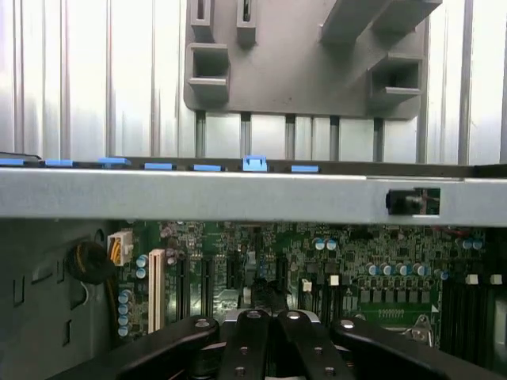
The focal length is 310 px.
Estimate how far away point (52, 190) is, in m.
0.11
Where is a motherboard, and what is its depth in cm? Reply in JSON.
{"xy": [383, 275], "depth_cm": 26.3}
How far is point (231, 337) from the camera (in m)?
0.09
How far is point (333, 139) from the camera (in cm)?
28.1
